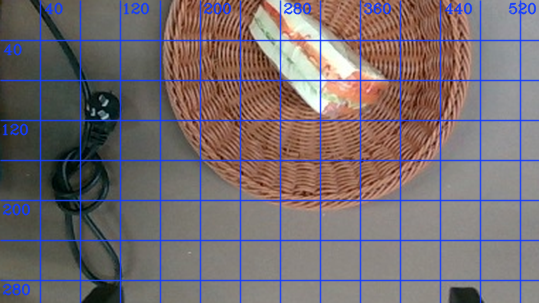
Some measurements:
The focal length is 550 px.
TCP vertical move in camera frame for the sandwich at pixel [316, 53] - up
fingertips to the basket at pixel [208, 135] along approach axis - 0.388m
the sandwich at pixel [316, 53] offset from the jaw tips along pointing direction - 0.317m
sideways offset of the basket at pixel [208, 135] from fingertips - 0.109m left
